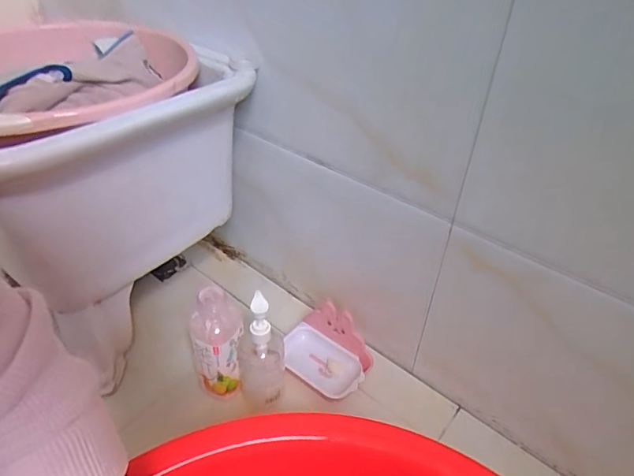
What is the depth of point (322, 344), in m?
0.65
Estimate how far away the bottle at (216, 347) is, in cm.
61.6
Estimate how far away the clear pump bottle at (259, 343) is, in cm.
60.9
